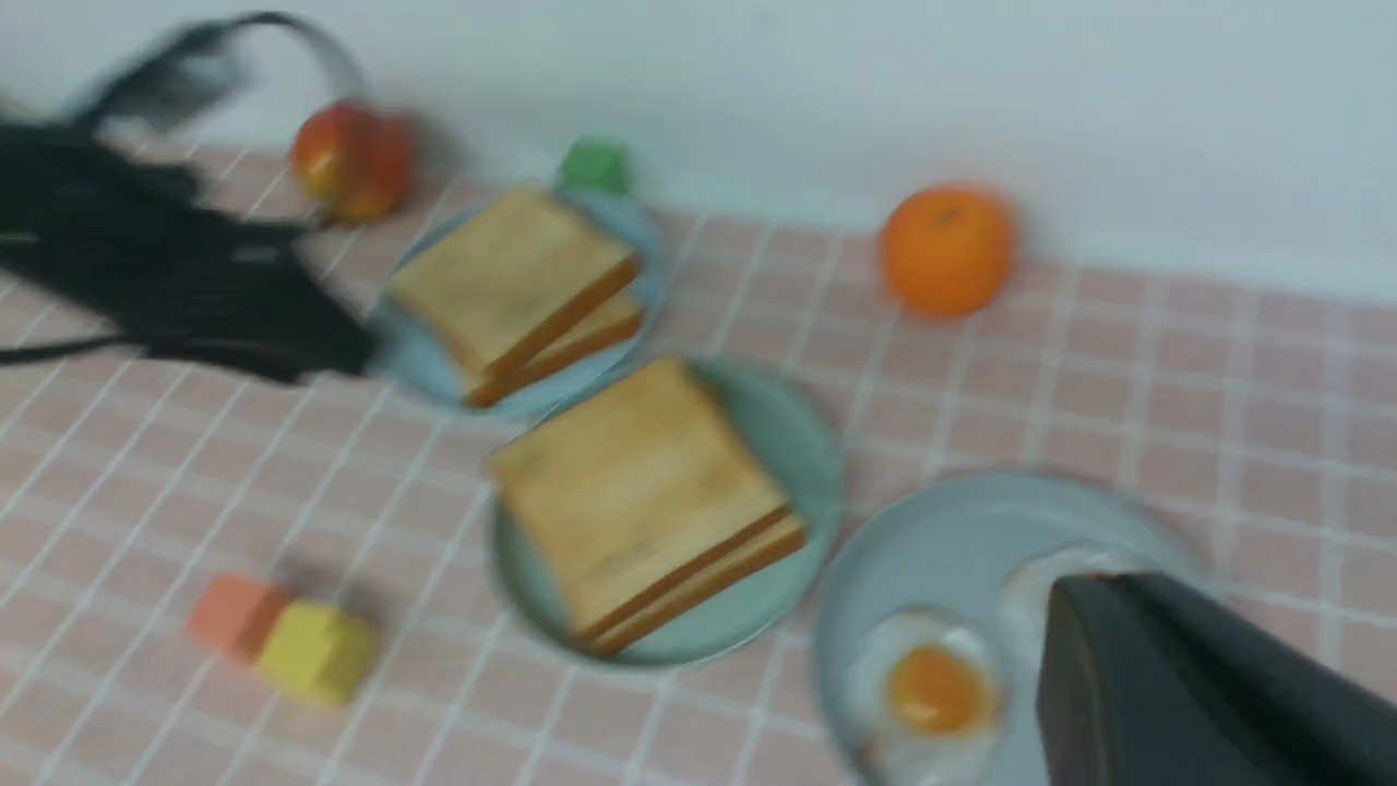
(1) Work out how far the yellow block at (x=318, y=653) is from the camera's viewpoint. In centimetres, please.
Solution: approximately 48.2 cm
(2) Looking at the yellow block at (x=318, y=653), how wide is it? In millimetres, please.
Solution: approximately 49 mm
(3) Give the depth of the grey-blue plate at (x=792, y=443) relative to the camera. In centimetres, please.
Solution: approximately 54.8 cm
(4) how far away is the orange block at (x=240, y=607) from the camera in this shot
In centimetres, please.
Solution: approximately 50.2 cm
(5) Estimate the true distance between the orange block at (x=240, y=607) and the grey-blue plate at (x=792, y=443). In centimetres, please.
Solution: approximately 29.7 cm
